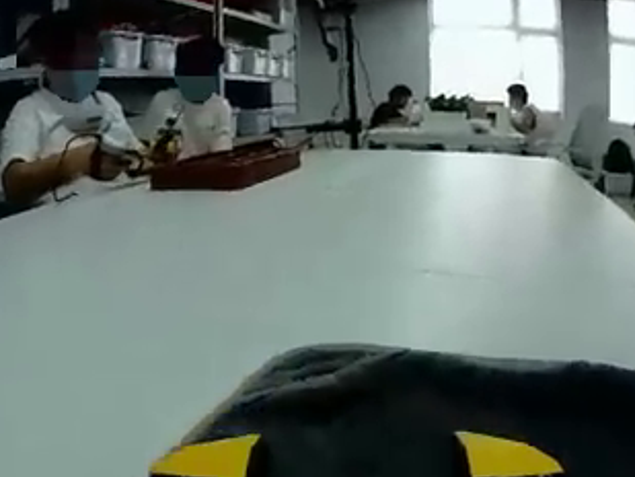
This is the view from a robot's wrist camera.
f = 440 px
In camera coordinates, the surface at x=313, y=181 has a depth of 0.929 m.
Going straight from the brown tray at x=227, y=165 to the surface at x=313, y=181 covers 0.188 m.
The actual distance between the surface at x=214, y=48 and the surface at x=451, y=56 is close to 3.872 m.
